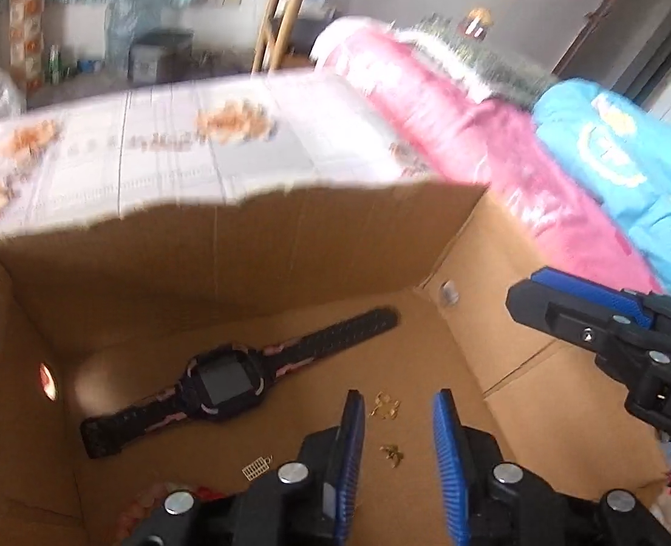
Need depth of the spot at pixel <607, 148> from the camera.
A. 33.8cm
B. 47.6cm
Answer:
B. 47.6cm
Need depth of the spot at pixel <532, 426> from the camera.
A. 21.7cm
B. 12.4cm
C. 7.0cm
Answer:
A. 21.7cm
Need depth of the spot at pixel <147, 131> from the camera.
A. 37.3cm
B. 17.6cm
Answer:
A. 37.3cm
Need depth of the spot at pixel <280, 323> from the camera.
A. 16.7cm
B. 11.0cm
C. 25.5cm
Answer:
C. 25.5cm
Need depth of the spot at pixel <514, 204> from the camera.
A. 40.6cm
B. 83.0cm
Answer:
A. 40.6cm
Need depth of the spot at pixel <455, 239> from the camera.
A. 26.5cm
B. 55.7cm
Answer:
A. 26.5cm
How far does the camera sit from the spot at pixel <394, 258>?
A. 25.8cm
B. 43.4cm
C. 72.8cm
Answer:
A. 25.8cm
